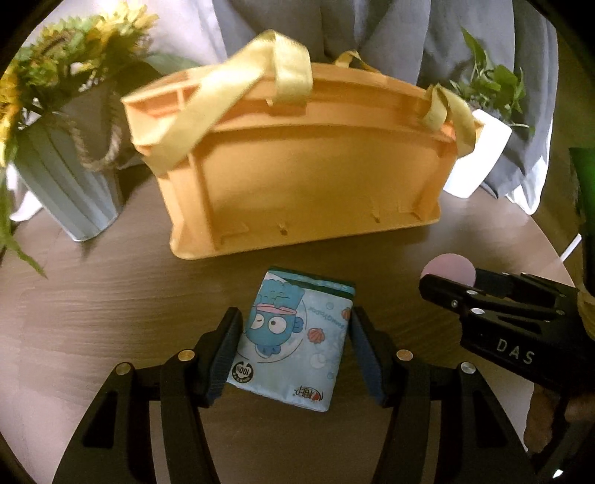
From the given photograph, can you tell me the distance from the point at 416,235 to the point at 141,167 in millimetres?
405

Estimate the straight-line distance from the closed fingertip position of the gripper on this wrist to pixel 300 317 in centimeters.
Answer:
2.4

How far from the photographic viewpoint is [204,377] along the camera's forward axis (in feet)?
0.214

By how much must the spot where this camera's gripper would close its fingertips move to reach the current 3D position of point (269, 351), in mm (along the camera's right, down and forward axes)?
(-11, 11, -32)

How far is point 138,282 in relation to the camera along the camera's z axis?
166mm

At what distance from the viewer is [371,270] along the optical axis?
0.191m

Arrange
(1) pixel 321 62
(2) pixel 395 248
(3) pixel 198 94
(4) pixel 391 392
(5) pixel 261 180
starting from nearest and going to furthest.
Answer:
1. (4) pixel 391 392
2. (3) pixel 198 94
3. (5) pixel 261 180
4. (2) pixel 395 248
5. (1) pixel 321 62

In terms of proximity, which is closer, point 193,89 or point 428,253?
point 193,89

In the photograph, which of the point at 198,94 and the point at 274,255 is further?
the point at 274,255

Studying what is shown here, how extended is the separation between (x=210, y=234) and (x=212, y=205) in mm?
22

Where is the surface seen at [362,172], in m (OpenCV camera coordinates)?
(0.052, -0.062, 0.164)

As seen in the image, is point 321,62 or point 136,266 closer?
point 136,266

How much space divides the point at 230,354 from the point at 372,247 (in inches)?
6.43

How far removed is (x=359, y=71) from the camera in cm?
22.5

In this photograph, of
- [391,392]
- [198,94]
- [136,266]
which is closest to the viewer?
[391,392]

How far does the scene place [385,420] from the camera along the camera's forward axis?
0.112 meters

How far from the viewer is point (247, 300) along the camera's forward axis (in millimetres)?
166

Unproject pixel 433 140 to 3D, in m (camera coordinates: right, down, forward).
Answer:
(0.114, -0.092, 0.147)

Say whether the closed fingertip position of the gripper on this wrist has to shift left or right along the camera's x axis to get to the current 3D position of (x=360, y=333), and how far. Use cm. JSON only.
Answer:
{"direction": "right", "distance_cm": 2.9}

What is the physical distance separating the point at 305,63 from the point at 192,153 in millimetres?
78

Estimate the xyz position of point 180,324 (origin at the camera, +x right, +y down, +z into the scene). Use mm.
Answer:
(-84, 53, 148)

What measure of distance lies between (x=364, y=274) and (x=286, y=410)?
0.123m

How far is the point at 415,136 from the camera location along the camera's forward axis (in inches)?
5.60

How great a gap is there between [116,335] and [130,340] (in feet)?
0.054

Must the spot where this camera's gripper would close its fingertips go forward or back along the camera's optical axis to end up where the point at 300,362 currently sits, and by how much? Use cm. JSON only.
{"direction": "back", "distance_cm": 3.6}

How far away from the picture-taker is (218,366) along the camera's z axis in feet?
0.245

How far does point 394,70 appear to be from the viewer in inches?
9.49
